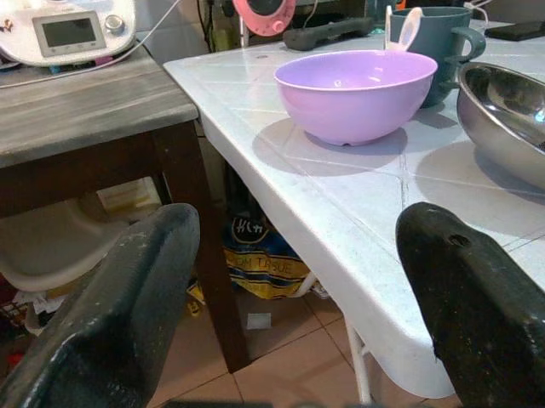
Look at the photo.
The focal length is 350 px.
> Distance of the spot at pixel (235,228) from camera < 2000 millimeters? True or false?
True
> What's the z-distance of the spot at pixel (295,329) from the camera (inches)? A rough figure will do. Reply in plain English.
The z-distance from the camera to the spot at pixel (295,329) is 38 inches.
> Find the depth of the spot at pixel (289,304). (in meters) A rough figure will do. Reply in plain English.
In camera coordinates, the spot at pixel (289,304) has a depth of 1.02 meters.
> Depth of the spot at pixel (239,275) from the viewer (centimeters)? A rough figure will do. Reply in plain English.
The distance from the camera to the spot at pixel (239,275) is 93 centimeters.
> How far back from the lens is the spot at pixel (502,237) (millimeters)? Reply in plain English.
Along the camera's viewing axis, the spot at pixel (502,237) is 199 millimeters out.
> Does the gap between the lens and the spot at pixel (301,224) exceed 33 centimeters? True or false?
False
